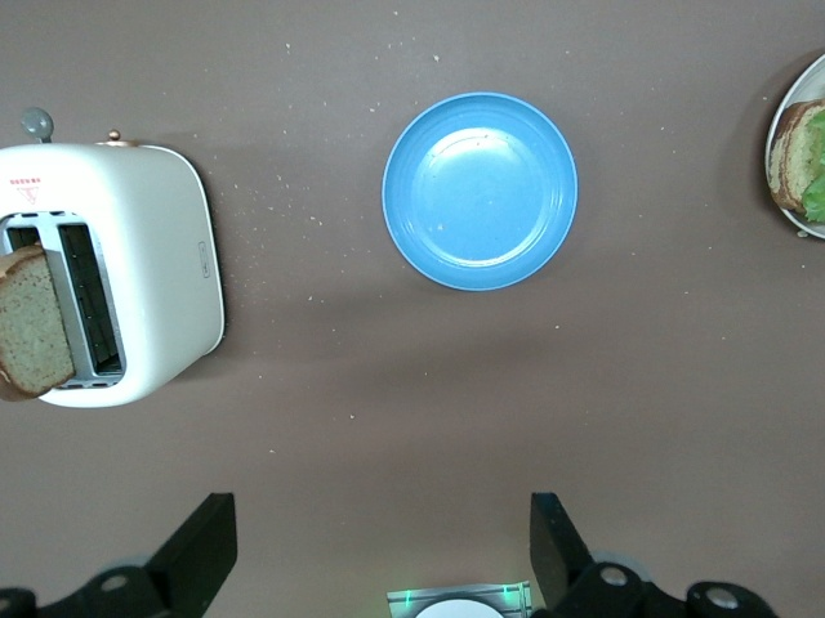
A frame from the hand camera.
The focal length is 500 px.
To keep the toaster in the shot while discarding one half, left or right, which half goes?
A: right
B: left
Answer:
A
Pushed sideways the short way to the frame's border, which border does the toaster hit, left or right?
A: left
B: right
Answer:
A
